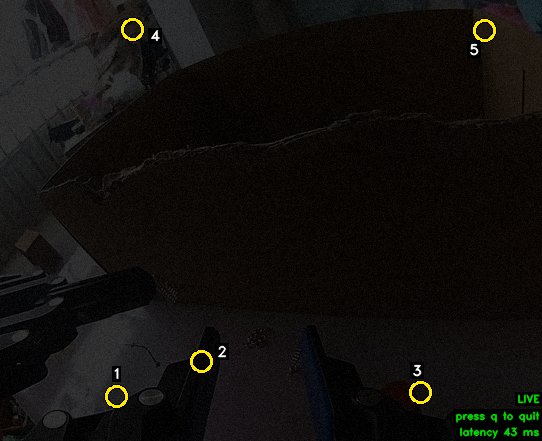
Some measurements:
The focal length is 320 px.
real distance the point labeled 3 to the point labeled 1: 0.193 m
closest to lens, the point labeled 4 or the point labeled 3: the point labeled 3
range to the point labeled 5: 0.165 m
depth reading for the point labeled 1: 0.176 m
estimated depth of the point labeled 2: 0.090 m
